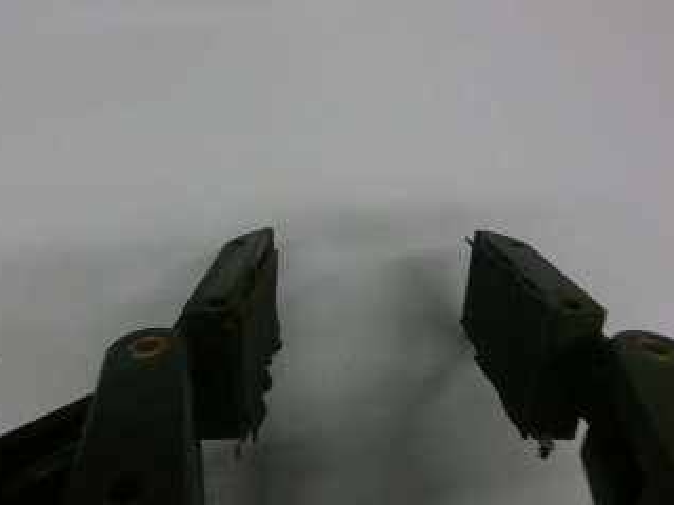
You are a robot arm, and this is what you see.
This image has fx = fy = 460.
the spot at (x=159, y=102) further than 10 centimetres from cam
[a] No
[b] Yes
[b]

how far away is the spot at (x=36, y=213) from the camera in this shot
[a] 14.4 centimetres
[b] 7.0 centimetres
[a]

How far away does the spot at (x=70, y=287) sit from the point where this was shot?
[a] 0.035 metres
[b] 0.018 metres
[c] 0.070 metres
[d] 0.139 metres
[d]

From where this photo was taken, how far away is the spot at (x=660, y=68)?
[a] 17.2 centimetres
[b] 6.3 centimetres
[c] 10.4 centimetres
[a]

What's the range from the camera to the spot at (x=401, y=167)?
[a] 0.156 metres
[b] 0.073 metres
[a]

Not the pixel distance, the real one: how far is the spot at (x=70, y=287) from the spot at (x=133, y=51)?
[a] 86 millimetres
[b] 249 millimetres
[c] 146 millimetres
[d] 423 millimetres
[a]

